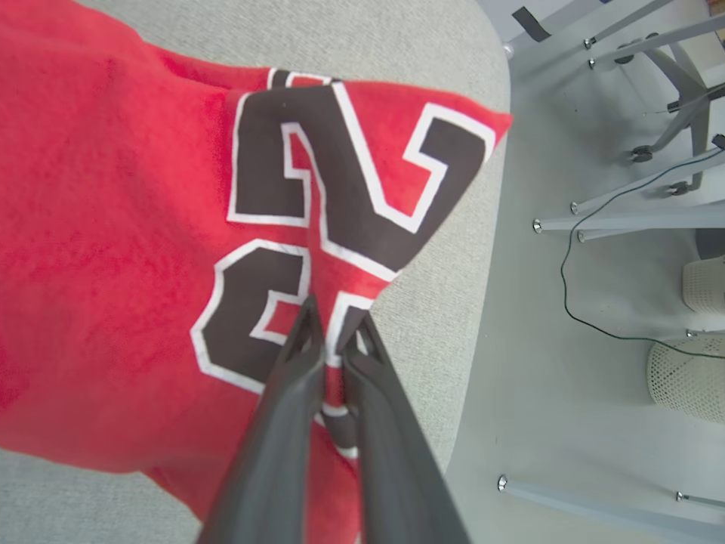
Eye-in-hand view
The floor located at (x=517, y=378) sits 1048 mm from the camera.
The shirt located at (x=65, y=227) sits 109 mm from the camera.
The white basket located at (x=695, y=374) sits 1281 mm from the camera.
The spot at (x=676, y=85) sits 1464 mm from the camera.
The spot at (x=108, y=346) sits 105 mm from the camera.
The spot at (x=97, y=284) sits 108 mm from the camera.
